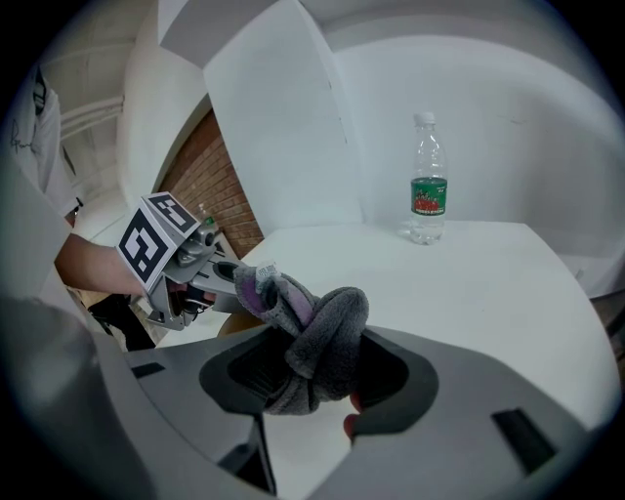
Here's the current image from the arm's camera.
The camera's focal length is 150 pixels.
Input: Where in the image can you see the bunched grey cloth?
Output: 316,343
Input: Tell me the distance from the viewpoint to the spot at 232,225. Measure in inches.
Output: Roughly 38.8 in.
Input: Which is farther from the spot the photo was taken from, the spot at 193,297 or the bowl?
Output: I don't see any bowl in this image.
